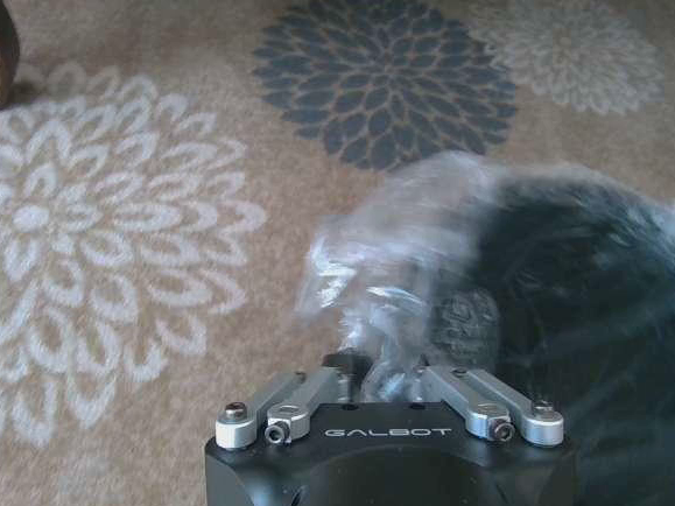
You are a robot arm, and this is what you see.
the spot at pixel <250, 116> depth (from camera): 0.573m
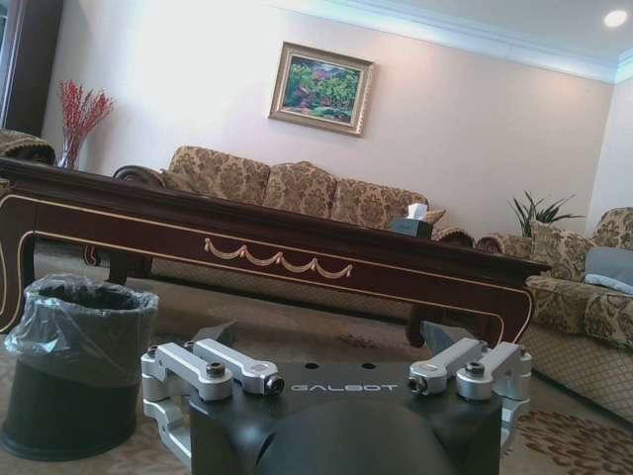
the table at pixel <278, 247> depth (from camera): 1.184m
